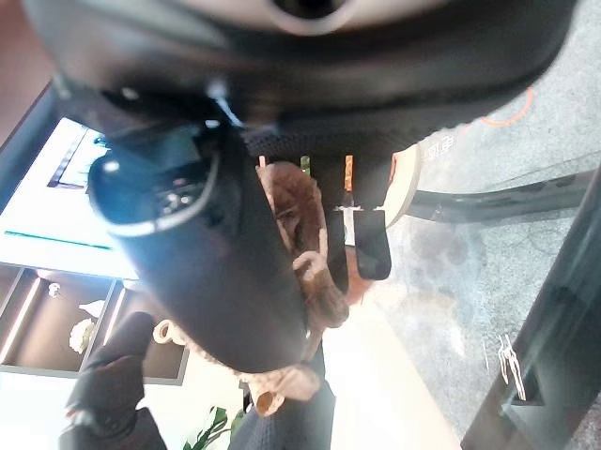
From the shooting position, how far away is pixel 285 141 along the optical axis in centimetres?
7.8

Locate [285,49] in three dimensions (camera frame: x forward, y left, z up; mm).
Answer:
(46, 2, 30)

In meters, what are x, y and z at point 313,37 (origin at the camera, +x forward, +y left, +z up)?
(0.045, -0.002, 0.031)

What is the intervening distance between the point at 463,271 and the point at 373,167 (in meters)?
0.812

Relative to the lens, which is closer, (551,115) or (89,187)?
(89,187)

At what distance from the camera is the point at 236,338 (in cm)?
8.0

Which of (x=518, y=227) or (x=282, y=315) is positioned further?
(x=518, y=227)

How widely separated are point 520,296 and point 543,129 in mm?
374

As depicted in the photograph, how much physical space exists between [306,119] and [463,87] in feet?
0.098

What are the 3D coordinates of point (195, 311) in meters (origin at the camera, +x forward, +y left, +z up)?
(0.070, 0.026, -0.019)

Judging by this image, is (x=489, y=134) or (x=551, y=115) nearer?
(x=551, y=115)

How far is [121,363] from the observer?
0.153 m

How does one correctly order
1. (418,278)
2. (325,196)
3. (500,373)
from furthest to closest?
(418,278) → (500,373) → (325,196)

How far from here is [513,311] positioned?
2.049 feet

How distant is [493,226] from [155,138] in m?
0.833

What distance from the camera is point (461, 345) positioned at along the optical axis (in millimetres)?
750

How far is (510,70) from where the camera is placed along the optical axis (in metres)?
0.048

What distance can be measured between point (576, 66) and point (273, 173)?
0.827 m

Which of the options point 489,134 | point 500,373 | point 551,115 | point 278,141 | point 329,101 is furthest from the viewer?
point 489,134

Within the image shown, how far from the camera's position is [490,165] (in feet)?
2.461

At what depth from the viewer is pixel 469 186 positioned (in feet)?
2.645

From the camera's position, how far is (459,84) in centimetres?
5.1

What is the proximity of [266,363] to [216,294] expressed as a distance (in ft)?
0.124
